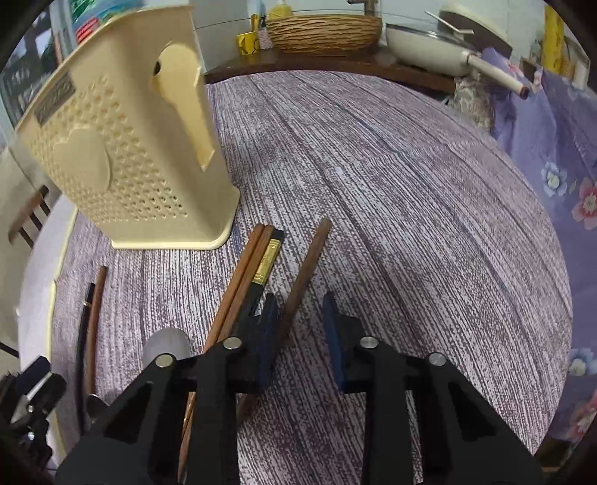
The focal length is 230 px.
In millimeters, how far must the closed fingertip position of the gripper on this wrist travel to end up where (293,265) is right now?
26

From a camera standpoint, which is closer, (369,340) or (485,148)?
(369,340)

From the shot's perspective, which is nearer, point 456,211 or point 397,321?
point 397,321

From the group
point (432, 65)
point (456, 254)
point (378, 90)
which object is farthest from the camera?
point (432, 65)

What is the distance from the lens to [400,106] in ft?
0.881

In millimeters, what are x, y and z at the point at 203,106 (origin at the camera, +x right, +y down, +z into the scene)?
(-57, -81, 113)

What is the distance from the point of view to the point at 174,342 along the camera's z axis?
0.118 metres

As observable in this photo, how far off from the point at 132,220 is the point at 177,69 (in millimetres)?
107

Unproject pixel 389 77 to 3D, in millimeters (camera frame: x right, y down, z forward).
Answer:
(236, -427, 450)

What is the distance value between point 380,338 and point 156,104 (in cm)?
16.0

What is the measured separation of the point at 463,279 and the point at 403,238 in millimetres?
53

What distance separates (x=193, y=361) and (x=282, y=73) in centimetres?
51.9

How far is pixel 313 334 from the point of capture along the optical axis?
118mm

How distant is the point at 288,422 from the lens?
0.091 metres

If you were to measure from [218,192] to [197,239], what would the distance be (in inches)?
1.43

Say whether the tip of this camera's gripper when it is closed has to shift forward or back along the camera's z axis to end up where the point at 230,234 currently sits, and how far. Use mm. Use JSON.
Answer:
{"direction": "forward", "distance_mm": 34}

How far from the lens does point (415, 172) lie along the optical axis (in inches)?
7.27

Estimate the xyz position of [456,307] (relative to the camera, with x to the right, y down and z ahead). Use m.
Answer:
(0.099, 0.042, 0.115)

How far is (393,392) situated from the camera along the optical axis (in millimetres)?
51

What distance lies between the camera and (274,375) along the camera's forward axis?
0.351 ft

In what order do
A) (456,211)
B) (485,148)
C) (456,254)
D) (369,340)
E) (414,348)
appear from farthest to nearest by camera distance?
(485,148) > (456,211) > (456,254) > (414,348) > (369,340)

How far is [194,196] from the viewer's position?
4.79 inches

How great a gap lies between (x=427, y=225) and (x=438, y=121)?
20.4 cm

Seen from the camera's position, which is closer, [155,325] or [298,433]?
[298,433]

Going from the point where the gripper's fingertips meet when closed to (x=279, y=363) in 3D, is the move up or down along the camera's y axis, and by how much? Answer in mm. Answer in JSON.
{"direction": "down", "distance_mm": 29}

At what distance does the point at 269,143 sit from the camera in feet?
0.736

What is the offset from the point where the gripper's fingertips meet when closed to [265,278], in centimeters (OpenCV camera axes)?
(-2.1, -1.4, 0.8)
